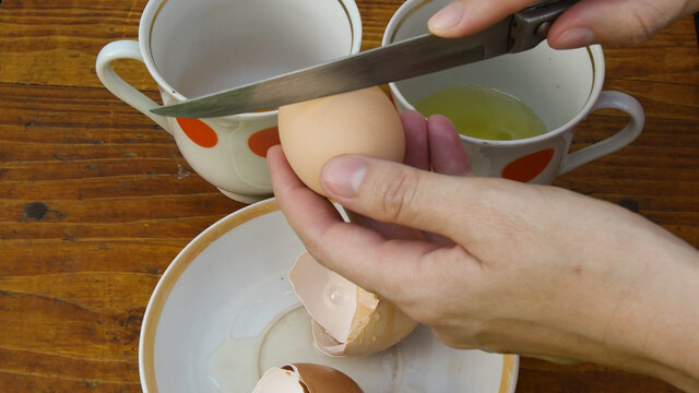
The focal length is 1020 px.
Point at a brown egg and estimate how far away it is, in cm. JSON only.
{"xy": [339, 131], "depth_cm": 35.2}
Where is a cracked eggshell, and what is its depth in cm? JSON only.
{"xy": [346, 311], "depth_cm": 41.7}
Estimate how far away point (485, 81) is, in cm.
47.1
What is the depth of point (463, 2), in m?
0.34
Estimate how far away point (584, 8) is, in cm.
36.2
